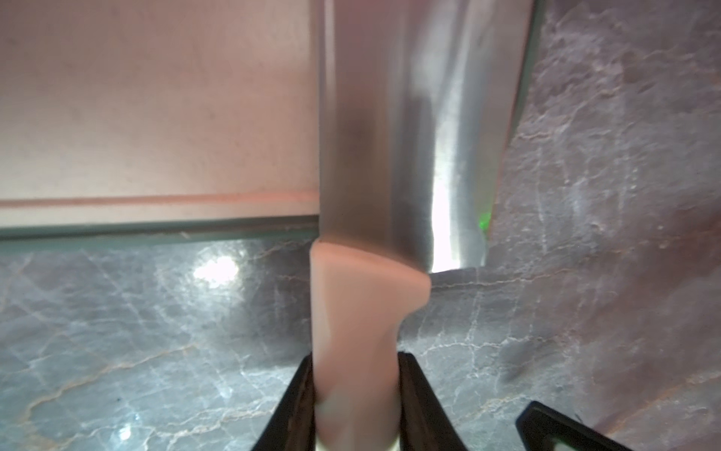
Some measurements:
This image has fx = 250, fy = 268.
From where this photo was taken, how far away is pixel [656, 427] in inches? Digits only.

7.1

Estimate depth: pixel [383, 426]. [inches] Digits only.

3.1

What's the depth of pixel [138, 310] in this frame in inches? Digits only.

3.2

If I drew a straight line from pixel [237, 281] to pixel [138, 310], how long would it be in inches? Digits only.

1.3

How far into the scene is pixel [237, 281], counting from the camera in inches? Digits only.

3.3

